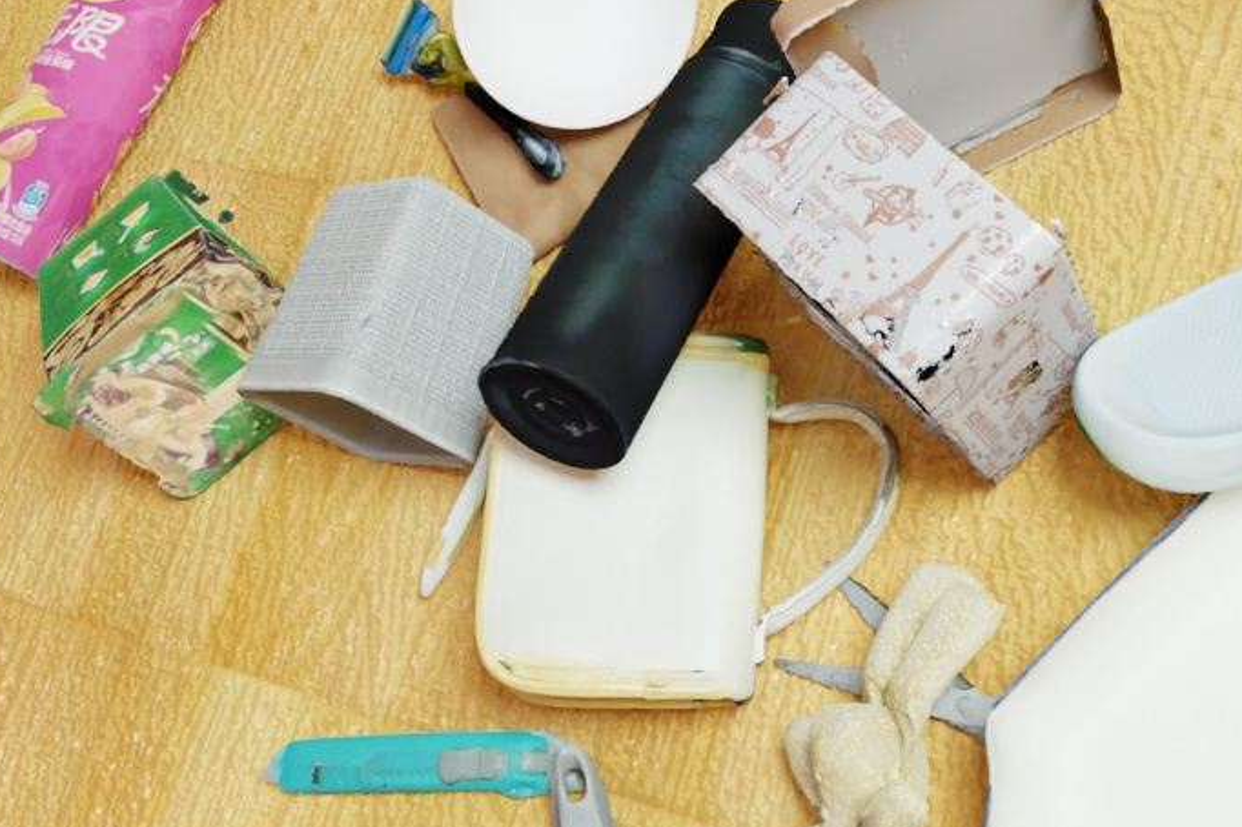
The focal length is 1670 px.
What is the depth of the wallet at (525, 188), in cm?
85.8
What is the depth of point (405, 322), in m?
0.744
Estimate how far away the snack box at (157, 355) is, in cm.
83.5
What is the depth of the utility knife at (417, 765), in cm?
74.7
